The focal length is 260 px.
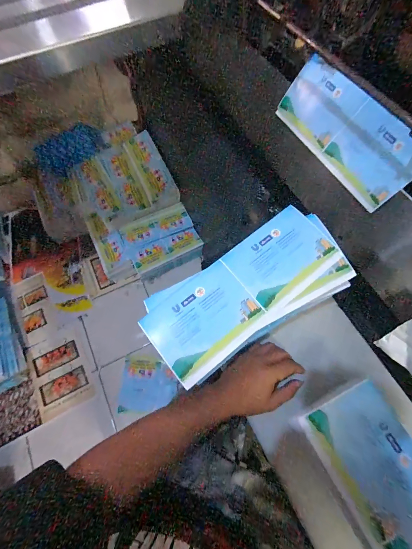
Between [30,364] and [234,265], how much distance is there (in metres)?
1.09

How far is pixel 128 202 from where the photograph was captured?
1.12m

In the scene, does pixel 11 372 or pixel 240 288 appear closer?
pixel 240 288

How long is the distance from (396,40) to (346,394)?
54.3 cm

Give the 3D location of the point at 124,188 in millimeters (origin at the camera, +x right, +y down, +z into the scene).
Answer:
(-351, -372, 1122)

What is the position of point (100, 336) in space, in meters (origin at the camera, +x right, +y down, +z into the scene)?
(-0.456, 0.267, 1.130)

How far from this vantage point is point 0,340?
95.3 centimetres

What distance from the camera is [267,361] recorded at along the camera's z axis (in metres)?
0.42

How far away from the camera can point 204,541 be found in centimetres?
34.4

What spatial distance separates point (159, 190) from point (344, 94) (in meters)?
0.80

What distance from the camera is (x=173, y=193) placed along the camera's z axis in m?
1.15

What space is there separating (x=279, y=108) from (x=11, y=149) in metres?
1.07

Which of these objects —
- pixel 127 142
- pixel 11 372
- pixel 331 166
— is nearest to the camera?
pixel 331 166

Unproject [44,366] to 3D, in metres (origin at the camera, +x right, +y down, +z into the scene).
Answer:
(-0.667, 0.379, 1.077)

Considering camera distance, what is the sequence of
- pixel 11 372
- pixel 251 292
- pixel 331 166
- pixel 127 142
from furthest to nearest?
1. pixel 127 142
2. pixel 11 372
3. pixel 331 166
4. pixel 251 292

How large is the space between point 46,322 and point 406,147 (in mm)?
1349

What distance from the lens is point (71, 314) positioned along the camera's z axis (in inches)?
46.81

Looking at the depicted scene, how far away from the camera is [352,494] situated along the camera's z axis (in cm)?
33.6

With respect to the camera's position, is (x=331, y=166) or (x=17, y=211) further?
(x=17, y=211)

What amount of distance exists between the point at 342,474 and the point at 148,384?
2.748 feet

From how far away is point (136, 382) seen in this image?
41.69 inches

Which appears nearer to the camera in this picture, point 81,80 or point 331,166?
point 331,166

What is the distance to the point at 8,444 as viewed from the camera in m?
0.98
